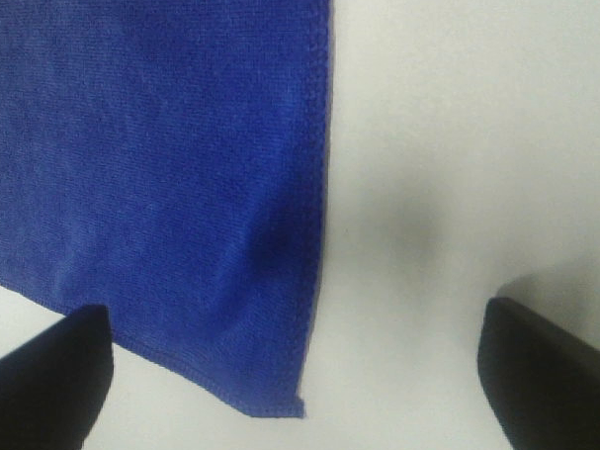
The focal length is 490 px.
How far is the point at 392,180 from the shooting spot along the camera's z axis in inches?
4.79

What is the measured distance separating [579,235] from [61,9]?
0.153 m

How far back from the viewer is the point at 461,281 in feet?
0.402

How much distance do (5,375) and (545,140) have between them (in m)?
0.112

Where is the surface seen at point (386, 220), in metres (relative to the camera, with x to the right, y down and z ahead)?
(0.022, -0.001, 0.126)

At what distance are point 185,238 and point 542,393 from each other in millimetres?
107

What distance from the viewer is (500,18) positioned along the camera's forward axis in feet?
0.332

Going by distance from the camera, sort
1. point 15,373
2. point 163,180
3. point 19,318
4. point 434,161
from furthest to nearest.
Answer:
point 19,318 > point 163,180 > point 434,161 > point 15,373

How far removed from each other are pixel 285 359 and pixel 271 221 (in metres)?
0.045

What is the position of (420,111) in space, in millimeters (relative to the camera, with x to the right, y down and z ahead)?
(28, -26, 114)

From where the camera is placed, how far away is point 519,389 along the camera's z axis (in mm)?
105

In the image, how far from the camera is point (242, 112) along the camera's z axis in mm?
134

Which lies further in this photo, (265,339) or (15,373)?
(265,339)

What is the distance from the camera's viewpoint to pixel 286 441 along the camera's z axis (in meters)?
0.164

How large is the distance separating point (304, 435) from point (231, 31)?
123 mm

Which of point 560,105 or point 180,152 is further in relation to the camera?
point 180,152

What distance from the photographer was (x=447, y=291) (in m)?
0.125

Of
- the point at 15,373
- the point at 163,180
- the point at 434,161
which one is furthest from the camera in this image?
the point at 163,180

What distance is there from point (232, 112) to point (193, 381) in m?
0.096

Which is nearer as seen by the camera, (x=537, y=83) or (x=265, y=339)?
(x=537, y=83)

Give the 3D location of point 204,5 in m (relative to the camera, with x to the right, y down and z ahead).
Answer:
(-0.025, -0.057, 0.128)

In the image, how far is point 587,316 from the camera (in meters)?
0.113

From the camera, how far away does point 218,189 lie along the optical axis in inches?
5.75
